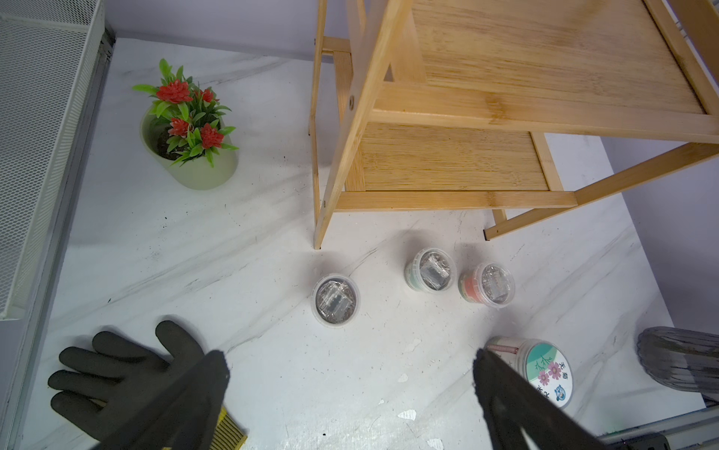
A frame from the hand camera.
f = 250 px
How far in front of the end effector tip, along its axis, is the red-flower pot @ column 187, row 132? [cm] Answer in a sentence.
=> Only counting the approach direction, the red-flower pot @ column 187, row 132 is forward of the fingertip plane by 25.2 cm.
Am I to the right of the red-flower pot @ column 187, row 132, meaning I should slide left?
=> yes
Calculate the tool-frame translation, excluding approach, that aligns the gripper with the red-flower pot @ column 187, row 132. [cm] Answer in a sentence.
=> To line the gripper up with the red-flower pot @ column 187, row 132 in its own frame, it should move 19.9 cm left and 4.0 cm up.
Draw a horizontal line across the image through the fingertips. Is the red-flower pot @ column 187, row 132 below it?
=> No.
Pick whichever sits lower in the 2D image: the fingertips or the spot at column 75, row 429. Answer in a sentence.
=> In the 2D image, the spot at column 75, row 429 appears lower than the fingertips.
